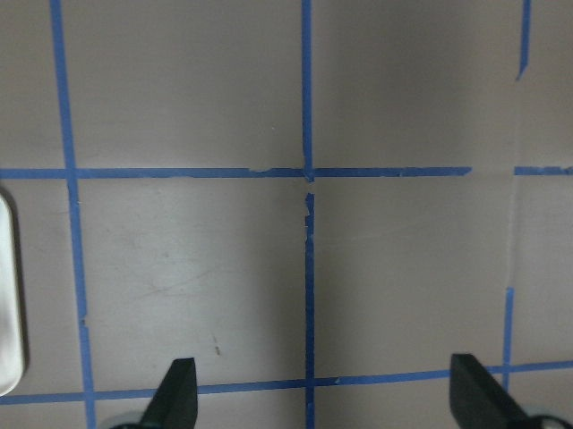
Operator: What distance is the spot at pixel 464,357 from the camera at? A rough figure will do.
Robot: Roughly 14 cm.
Operator: If I'm looking through this camera, how far away is the spot at pixel 292,248? A rough figure will do.
Robot: I'd say 45 cm.
Operator: Quick one: depth of the spot at pixel 67,180? A rough figure will do.
Robot: Estimated at 41 cm.
